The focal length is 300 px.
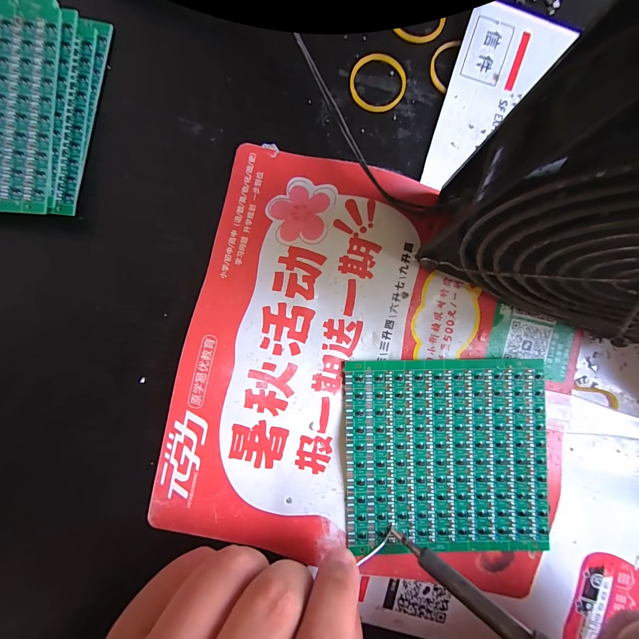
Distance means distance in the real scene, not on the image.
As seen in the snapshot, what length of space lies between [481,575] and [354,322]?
146 millimetres

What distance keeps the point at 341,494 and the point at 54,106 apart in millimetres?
226

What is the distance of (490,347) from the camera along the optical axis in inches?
6.13

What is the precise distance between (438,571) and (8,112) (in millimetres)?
276

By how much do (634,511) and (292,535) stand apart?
0.184m

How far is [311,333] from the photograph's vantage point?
15.1cm

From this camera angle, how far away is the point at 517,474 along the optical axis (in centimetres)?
14.9

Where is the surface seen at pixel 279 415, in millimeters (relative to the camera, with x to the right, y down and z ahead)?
(-20, 48, 147)

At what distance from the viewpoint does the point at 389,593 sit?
6.03 inches

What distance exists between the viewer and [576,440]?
0.525ft

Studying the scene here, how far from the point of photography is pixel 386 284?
15.2cm

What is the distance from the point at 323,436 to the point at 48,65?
0.214 metres

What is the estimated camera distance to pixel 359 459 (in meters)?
0.148

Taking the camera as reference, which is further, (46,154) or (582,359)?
(582,359)

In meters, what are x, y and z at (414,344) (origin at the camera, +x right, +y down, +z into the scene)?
(0.050, 0.013, 0.155)

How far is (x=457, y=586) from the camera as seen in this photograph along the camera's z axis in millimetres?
123

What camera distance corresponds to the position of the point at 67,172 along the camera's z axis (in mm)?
145

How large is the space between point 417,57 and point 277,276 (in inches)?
5.42

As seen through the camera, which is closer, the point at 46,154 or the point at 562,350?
the point at 46,154

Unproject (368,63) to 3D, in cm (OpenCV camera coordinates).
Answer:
(2.6, -13.7, 16.0)
